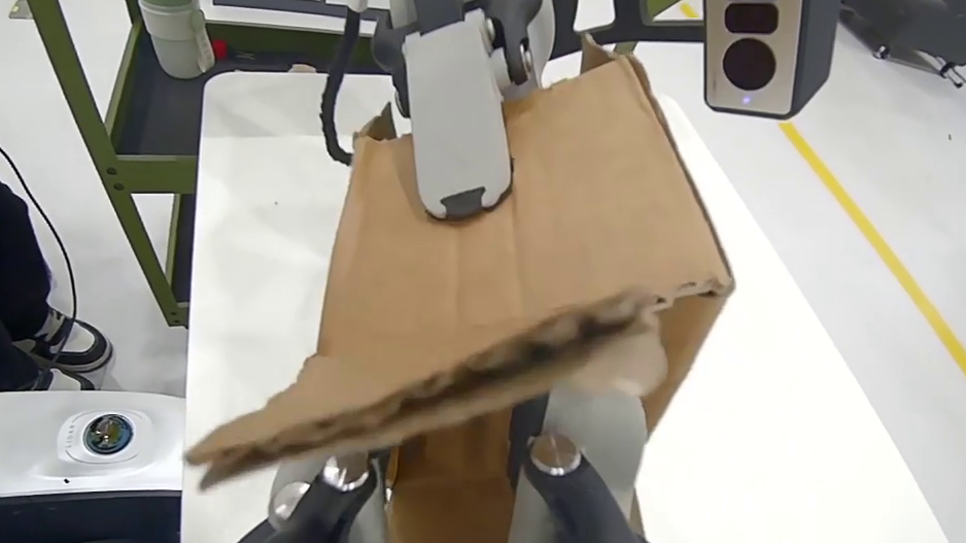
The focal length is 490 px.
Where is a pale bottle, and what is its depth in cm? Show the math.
Location: (168, 22)
Opposite edges: (146, 27), (202, 12)
Apparent span = √((202 − 146)² + (27 − 12)²) = 58 px
True span ≈ 8.0 cm
Distance = focal length × true span / apparent span = 490 × 8.0 / 58 = 67.6 cm
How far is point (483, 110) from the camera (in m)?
0.139
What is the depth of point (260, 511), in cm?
32.0
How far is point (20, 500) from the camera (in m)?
0.486
